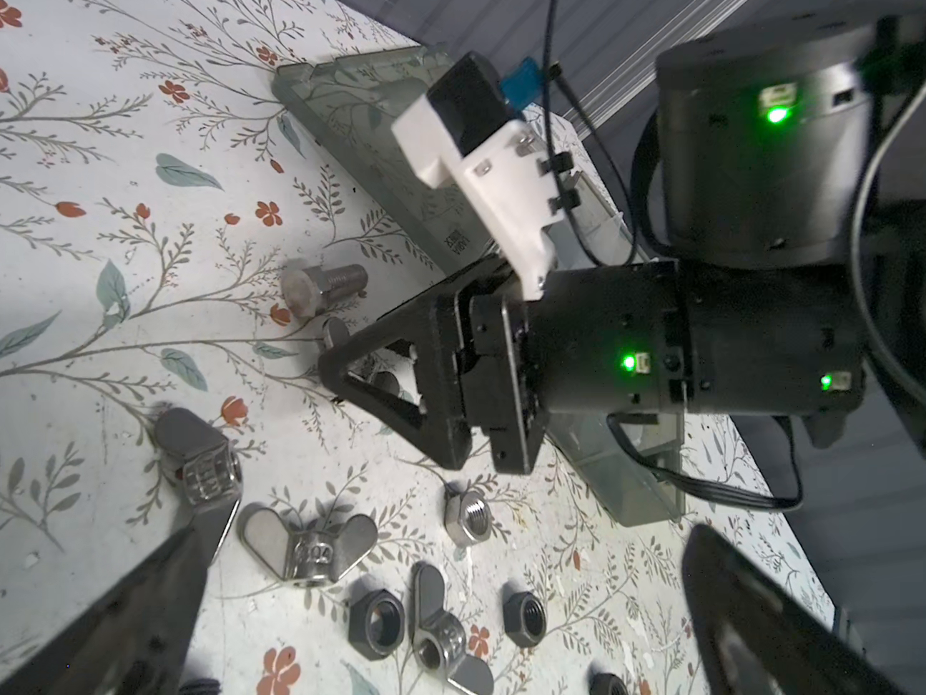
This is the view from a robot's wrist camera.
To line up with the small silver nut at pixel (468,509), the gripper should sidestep right.
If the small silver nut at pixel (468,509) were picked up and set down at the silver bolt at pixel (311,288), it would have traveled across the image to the left.
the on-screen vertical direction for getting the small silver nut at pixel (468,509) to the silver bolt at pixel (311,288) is up
